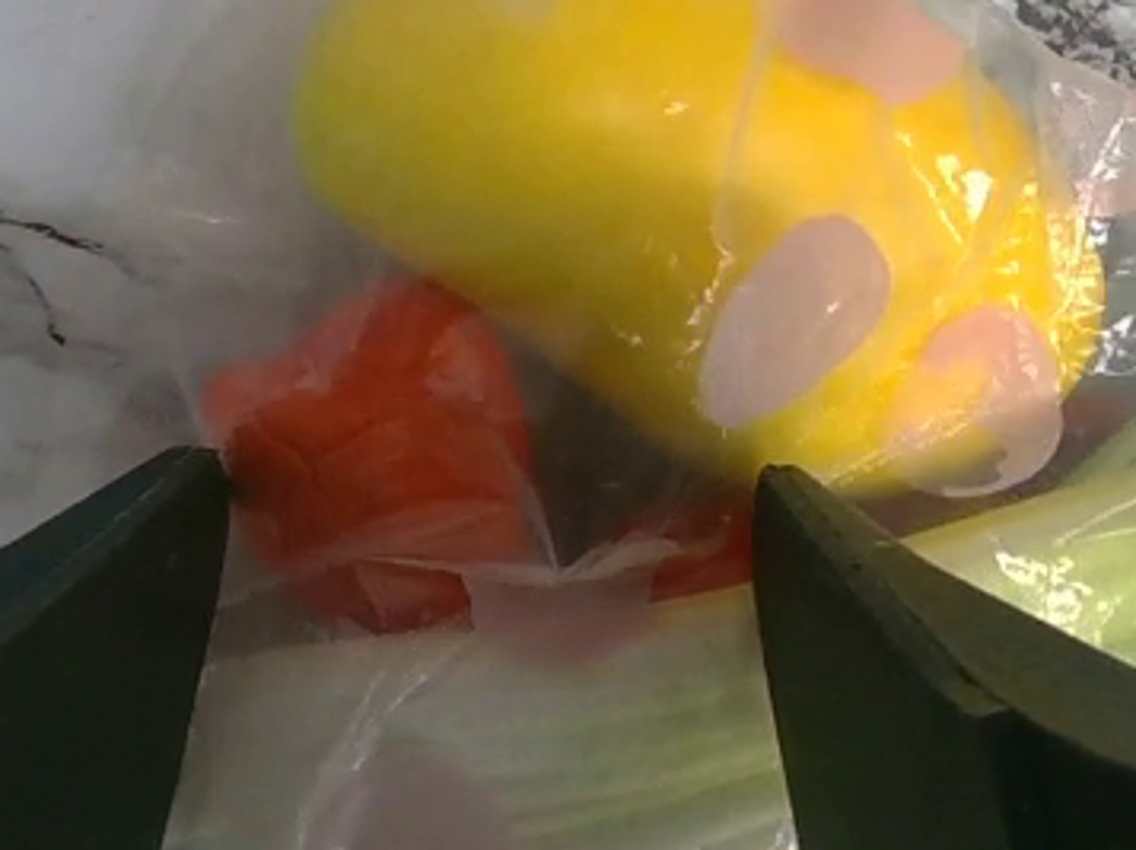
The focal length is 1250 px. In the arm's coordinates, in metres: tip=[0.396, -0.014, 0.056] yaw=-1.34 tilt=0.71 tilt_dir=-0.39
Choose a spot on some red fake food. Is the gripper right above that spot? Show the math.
Red fake food: pixel (377, 437)
Where the gripper would land: (477, 497)
Gap right in the image ≈ -0.015 m
Gap up in the image ≈ 0.012 m
Image right, in the arm's axes = (cos(yaw), sin(yaw)) = (cos(-1.34), sin(-1.34)) = (0.229, -0.973)
Image up, in the arm's axes = (-sin(yaw), cos(yaw)) = (0.973, 0.229)
Move = gap right * image right + gap up * image up = -0.015 * (0.229, -0.973) + 0.012 * (0.973, 0.229) = (0.008, 0.017) m
New position = tip + move = (0.396, -0.014) + (0.008, 0.017) = (0.404, 0.003) m
Distance to move = sqrt(0.008^2 + 0.017^2) = 0.019 m
Lined up (within 0.02 m)? 0.019 < 0.02, so yes
